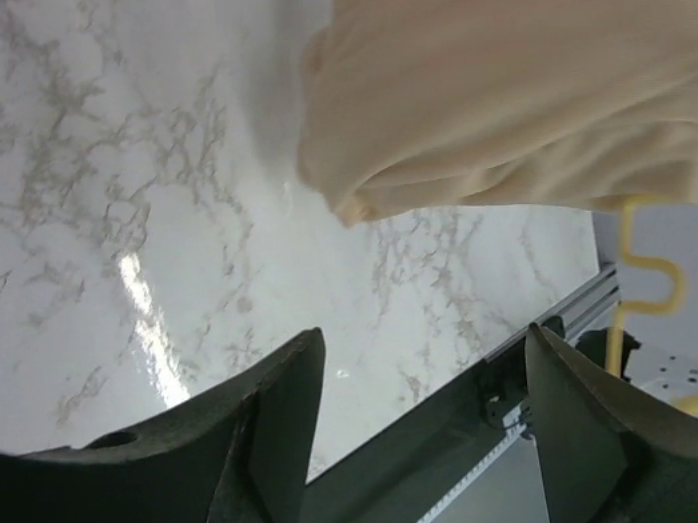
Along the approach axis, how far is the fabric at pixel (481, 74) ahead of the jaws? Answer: Approximately 12.5 cm.
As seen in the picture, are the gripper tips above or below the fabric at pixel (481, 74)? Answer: Below.
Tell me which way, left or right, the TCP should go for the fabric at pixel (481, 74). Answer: Right.
